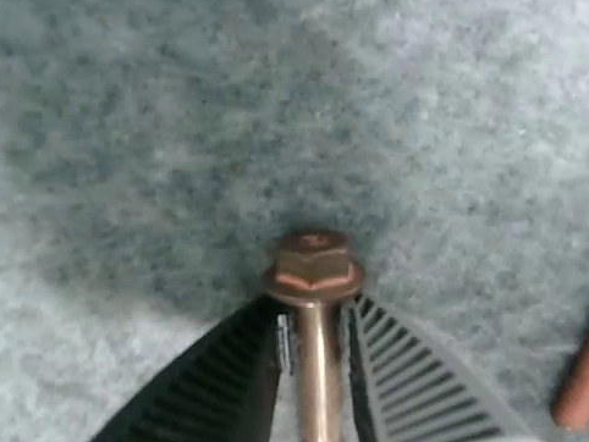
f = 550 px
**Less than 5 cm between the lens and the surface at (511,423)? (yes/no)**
No

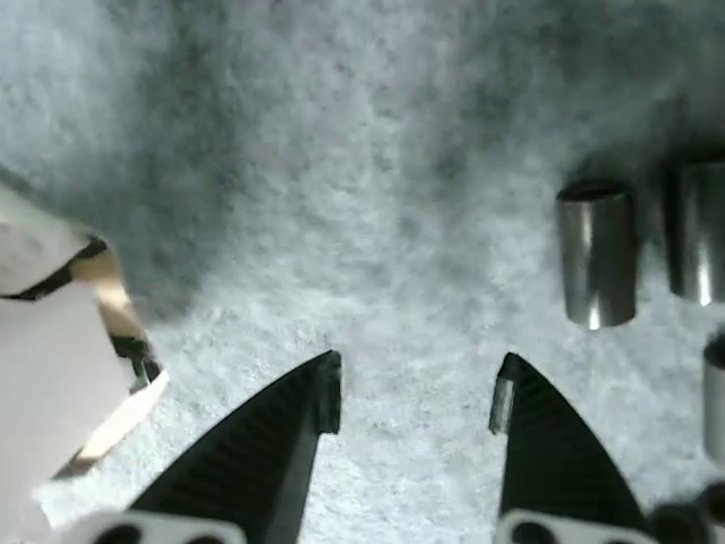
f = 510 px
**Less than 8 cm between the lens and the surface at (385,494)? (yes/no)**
No

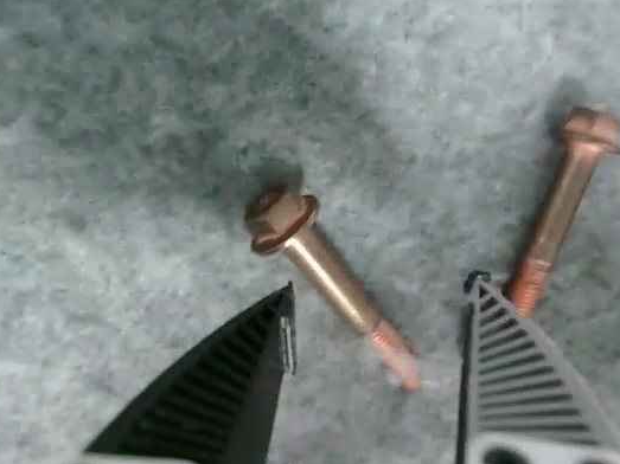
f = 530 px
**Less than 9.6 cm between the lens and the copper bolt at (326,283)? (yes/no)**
No

